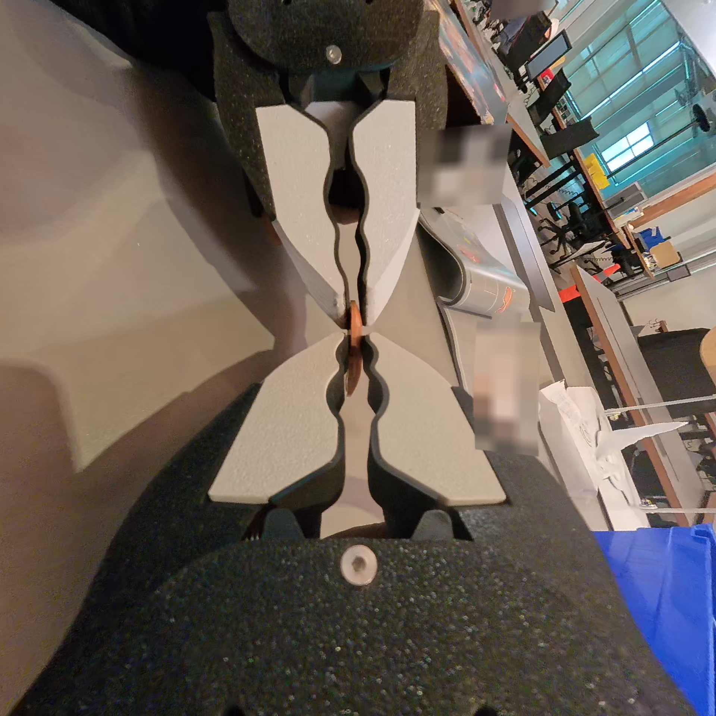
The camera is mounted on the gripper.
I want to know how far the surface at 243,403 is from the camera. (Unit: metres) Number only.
0.087
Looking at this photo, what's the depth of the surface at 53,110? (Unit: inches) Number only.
5.7
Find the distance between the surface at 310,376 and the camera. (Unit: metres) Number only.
0.098
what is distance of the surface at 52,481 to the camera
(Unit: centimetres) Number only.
10.5
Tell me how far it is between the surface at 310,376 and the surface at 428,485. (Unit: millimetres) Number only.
50
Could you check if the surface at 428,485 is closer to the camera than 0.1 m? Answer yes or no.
Yes
